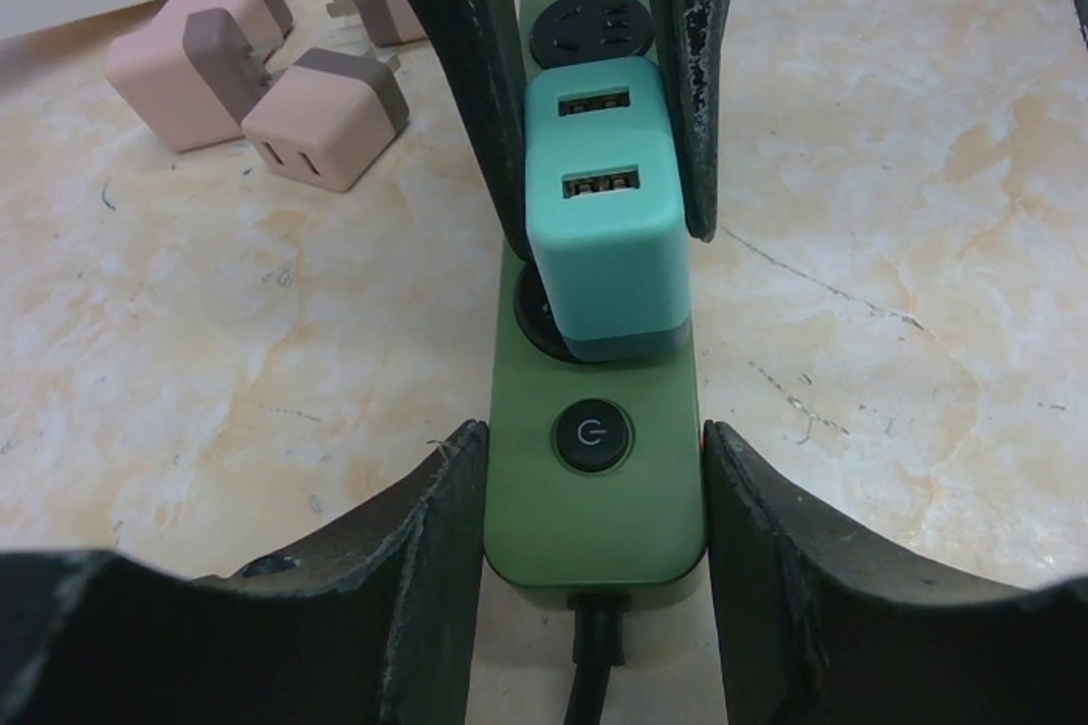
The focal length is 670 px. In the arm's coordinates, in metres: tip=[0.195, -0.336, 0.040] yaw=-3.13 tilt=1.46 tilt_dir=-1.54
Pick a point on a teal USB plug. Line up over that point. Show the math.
Teal USB plug: at (606, 213)
Spot straight below the gripper: (596, 440)
Gap right in the picture ≈ 0.012 m
Gap up in the picture ≈ 0.010 m
Picture right, in the arm's axes = (cos(yaw), sin(yaw)) = (cos(-3.13), sin(-3.13)) = (-1.000, -0.012)
Picture up, in the arm's axes = (-sin(yaw), cos(yaw)) = (0.012, -1.000)
Move = gap right × picture right + gap up × picture up = 0.012 × (-1.000, -0.012) + 0.010 × (0.012, -1.000) = (-0.012, -0.010) m
New position = tip + move = (0.195, -0.336) + (-0.012, -0.010) = (0.183, -0.346) m
Length of the move = √((-0.012)² + (-0.010)²) = 0.016 m
Lined up before the move (within 0.02 m)? 0.016 < 0.02, so yes
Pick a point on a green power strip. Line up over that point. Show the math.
Green power strip: at (597, 522)
Spot straight below the gripper: (596, 440)
Gap right in the picture ≈ 0.002 m
Gap up in the picture ≈ -0.022 m
Picture right, in the arm's axes = (cos(yaw), sin(yaw)) = (cos(-3.13), sin(-3.13)) = (-1.000, -0.012)
Picture up, in the arm's axes = (-sin(yaw), cos(yaw)) = (0.012, -1.000)
Move = gap right × picture right + gap up × picture up = 0.002 × (-1.000, -0.012) + (-0.022) × (0.012, -1.000) = (-0.002, 0.022) m
New position = tip + move = (0.195, -0.336) + (-0.002, 0.022) = (0.193, -0.314) m
Length of the move = √((-0.002)² + 0.022²) = 0.022 m
Lined up before the move (within 0.02 m)? 0.022 ≥ 0.02, so no
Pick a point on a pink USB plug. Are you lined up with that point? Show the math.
Pink USB plug: at (327, 120)
Spot straight below the gripper: (596, 440)
Gap right in the picture ≈ -0.094 m
Gap up in the picture ≈ 0.128 m
Picture right, in the arm's axes = (cos(yaw), sin(yaw)) = (cos(-3.13), sin(-3.13)) = (-1.000, -0.012)
Picture up, in the arm's axes = (-sin(yaw), cos(yaw)) = (0.012, -1.000)
Move = gap right × picture right + gap up × picture up = -0.094 × (-1.000, -0.012) + 0.128 × (0.012, -1.000) = (0.096, -0.127) m
New position = tip + move = (0.195, -0.336) + (0.096, -0.127) = (0.291, -0.463) m
Length of the move = √(0.096² + (-0.127)²) = 0.159 m
Lined up (within 0.02 m)? 0.159 ≥ 0.02, so no
